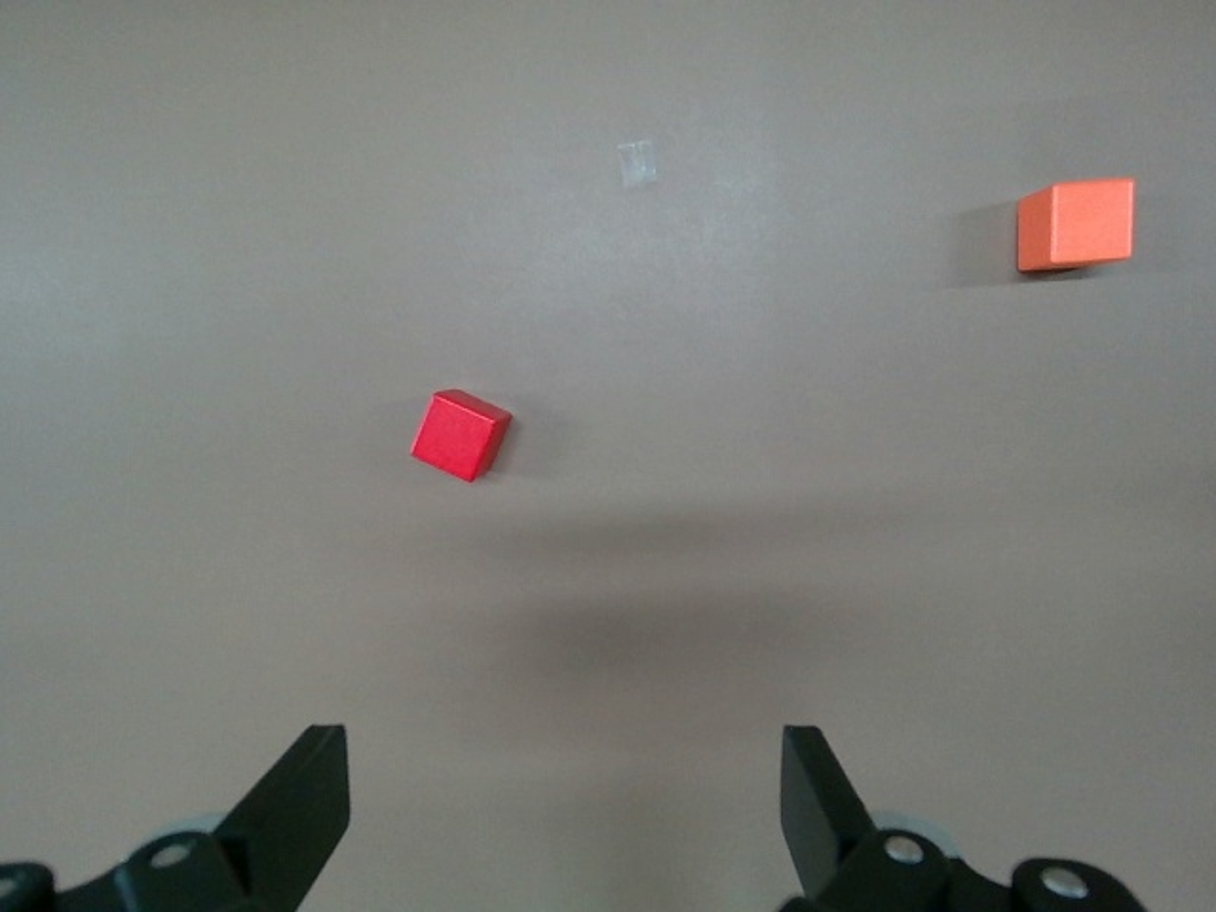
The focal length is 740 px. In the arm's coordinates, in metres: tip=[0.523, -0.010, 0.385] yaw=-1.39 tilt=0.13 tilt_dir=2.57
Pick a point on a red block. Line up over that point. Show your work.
Red block: pixel (462, 432)
Going straight down, the gripper lands at: (645, 453)
Offset right in the picture ~ -0.123 m
Offset up in the picture ~ 0.023 m
Picture right, in the arm's axes = (cos(yaw), sin(yaw)) = (cos(-1.39), sin(-1.39)) = (0.180, -0.984)
Picture up, in the arm's axes = (-sin(yaw), cos(yaw)) = (0.984, 0.180)
Move = offset right * picture right + offset up * picture up = -0.123 * (0.180, -0.984) + 0.023 * (0.984, 0.180) = (0.000, 0.125) m
Target = tip + move = (0.523, -0.010) + (0.000, 0.125) = (0.523, 0.115) m
Distance to move = sqrt(0.000**2 + 0.125**2) = 0.125 m
Lined up before moving (within 0.02 m)? 0.125 >= 0.02, so no
